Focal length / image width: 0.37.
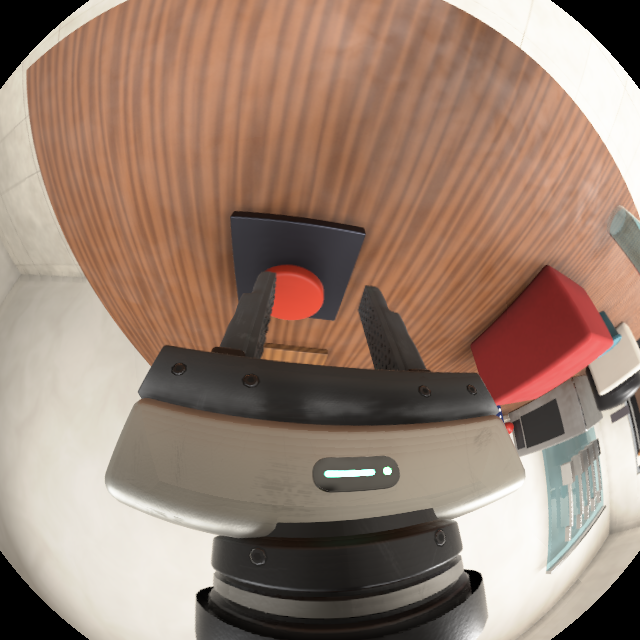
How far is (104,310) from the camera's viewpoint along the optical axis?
1.217 metres

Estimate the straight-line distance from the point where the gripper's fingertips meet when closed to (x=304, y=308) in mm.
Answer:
98

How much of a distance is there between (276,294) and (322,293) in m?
0.045

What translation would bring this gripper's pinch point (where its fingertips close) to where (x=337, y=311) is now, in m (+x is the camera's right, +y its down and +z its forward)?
(0.023, 0.007, 0.153)

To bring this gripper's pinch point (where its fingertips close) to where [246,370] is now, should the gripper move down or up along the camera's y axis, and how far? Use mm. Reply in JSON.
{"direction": "down", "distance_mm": 32}

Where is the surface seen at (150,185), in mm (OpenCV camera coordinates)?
(-169, -134, 168)

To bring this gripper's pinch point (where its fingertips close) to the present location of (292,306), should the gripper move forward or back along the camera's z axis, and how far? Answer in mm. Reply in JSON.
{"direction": "forward", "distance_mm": 94}

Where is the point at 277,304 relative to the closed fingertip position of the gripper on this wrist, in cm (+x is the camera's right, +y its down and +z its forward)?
(-4.3, 0.2, 9.1)

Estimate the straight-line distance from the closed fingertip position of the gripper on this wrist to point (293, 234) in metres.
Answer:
0.092

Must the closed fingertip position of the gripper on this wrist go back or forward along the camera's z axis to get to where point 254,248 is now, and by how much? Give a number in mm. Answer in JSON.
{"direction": "forward", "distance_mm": 75}

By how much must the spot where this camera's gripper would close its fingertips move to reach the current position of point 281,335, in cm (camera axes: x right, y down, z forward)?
(-6.1, 4.3, 22.3)

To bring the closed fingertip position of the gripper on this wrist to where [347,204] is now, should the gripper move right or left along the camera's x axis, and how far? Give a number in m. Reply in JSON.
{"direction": "right", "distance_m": 0.026}

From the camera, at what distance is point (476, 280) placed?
0.876 ft

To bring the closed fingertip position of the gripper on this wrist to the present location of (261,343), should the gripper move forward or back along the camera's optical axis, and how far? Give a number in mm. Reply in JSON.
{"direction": "back", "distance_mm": 48}

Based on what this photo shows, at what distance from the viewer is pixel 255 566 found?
0.90 inches

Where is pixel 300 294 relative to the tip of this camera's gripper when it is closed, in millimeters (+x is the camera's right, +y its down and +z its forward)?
(-18, -7, 79)

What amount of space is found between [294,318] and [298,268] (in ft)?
0.213

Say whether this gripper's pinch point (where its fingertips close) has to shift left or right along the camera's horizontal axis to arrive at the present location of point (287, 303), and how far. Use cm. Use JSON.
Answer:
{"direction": "left", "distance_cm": 3.3}

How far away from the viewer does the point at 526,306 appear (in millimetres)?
262

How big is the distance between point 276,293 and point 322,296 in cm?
4.6
